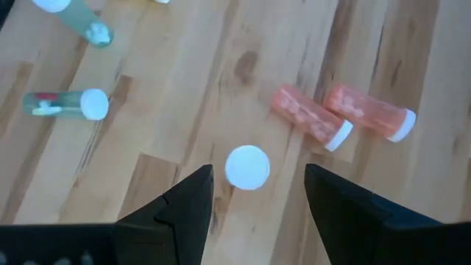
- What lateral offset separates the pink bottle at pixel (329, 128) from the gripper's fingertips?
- Right: 61 mm
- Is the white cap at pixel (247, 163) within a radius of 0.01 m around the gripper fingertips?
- No
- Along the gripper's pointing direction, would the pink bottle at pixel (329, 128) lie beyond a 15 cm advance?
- No
